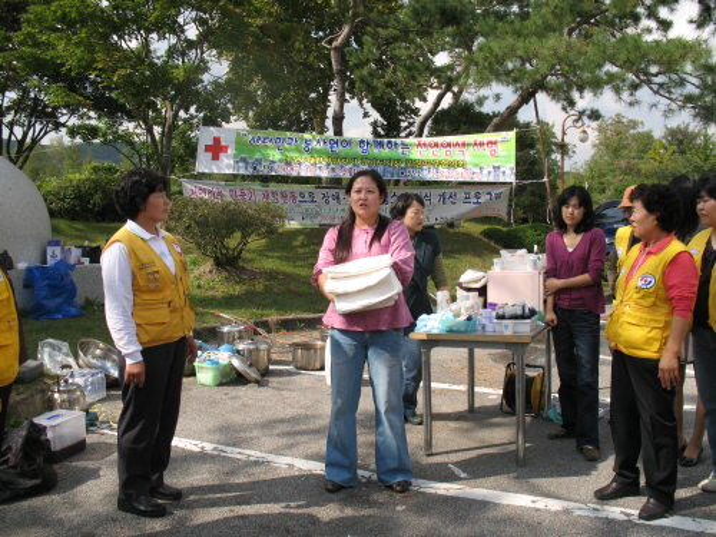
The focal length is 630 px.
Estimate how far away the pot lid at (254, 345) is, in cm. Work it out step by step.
Edge pixels: (234, 344), (270, 344)
Real size ~ 38.5 cm
Apparent size = 270 - 234 = 36 px
Distance from the camera = focal length * real size / apparent size = 630 * 38.5 / 36 = 673.8 cm
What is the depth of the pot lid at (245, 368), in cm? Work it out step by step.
Edge pixels: (230, 355), (260, 381)
Real size ~ 40.2 cm
Apparent size = sqrt((260 - 230)**2 + (381 - 355)**2) = 40 px
Distance from the camera = focal length * real size / apparent size = 630 * 40.2 / 40 = 633.1 cm
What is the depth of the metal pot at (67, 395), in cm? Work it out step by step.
Edge pixels: (47, 395), (85, 395)
Real size ~ 30.3 cm
Apparent size = 85 - 47 = 38 px
Distance from the camera = focal length * real size / apparent size = 630 * 30.3 / 38 = 502.3 cm
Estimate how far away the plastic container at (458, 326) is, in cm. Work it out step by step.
Edge pixels: (443, 326), (477, 325)
Real size ~ 22.8 cm
Apparent size = sqrt((477 - 443)**2 + (326 - 325)**2) = 34 px
Distance from the camera = focal length * real size / apparent size = 630 * 22.8 / 34 = 422.5 cm
